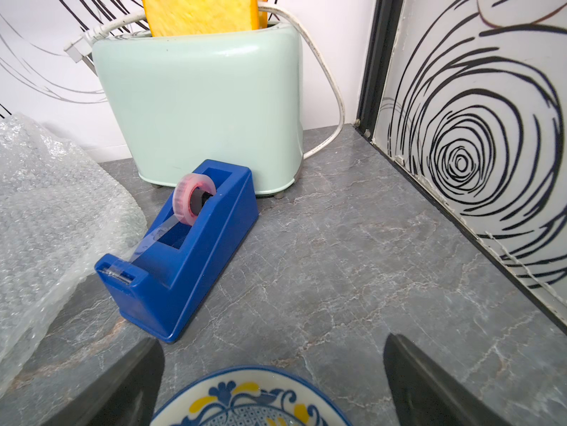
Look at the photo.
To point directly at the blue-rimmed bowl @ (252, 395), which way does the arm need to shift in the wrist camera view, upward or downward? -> down
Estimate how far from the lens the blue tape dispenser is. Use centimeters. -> 16.9 centimeters
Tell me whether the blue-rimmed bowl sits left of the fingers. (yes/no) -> yes
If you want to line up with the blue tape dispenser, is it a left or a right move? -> left
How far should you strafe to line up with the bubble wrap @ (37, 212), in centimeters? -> left: 32.7 centimeters
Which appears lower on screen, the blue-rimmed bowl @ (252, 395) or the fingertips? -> the blue-rimmed bowl @ (252, 395)
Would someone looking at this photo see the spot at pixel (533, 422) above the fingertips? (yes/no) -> no
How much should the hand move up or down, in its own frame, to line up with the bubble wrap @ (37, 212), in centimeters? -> down: 5.7 centimeters
